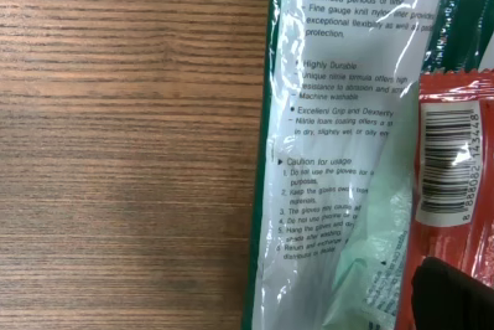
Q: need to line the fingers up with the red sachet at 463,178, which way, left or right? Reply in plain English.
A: Relative to the end effector, the red sachet at 463,178 falls on the right.
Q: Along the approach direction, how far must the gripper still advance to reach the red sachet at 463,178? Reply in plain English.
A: The forward distance from the fingertips along the approach axis to the red sachet at 463,178 is 0.014 m.
